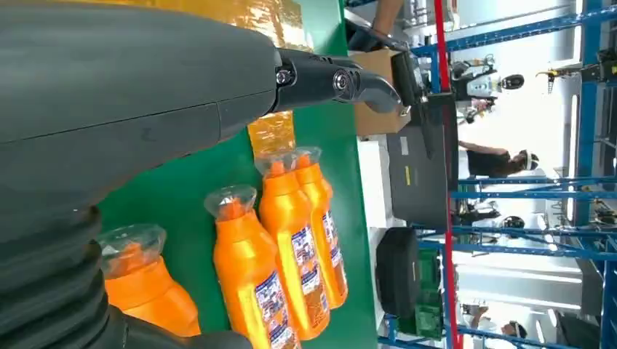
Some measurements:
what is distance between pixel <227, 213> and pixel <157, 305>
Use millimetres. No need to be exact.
124
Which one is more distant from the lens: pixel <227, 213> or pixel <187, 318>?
pixel <227, 213>
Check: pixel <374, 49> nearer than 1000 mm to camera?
Yep.
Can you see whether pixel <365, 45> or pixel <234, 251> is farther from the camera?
pixel <365, 45>
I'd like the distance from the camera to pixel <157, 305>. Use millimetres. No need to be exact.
254
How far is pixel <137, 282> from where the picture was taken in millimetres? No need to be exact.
246
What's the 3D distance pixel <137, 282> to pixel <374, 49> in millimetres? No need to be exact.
750
